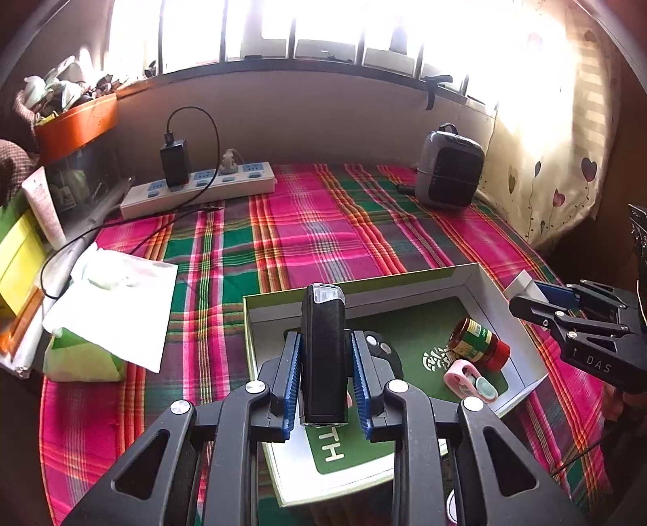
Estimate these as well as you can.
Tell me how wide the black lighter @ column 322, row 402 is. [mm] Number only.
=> 18
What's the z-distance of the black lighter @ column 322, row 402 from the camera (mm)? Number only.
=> 88
